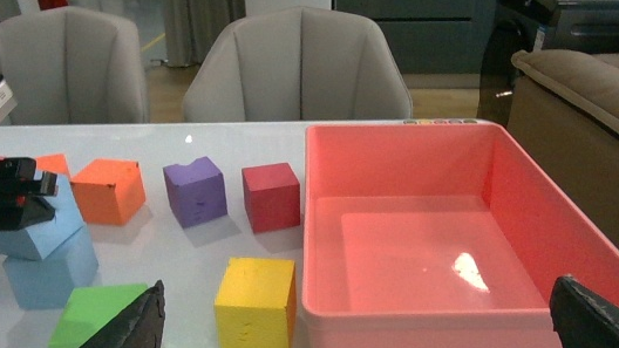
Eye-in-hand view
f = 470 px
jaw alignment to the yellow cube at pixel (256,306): left: 2 in, down: 8 in
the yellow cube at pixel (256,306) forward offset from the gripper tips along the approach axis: 8 in
